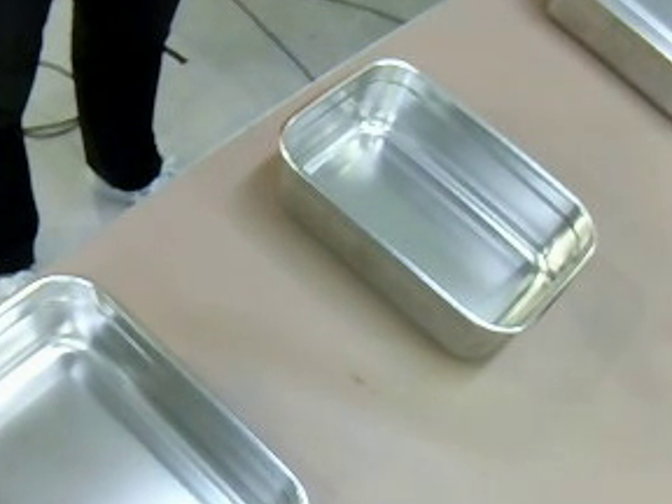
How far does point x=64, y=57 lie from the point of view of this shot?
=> around 67.2 inches
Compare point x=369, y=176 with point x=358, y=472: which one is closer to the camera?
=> point x=358, y=472
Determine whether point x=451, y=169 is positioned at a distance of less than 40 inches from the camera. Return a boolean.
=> true
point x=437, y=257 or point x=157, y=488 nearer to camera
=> point x=157, y=488
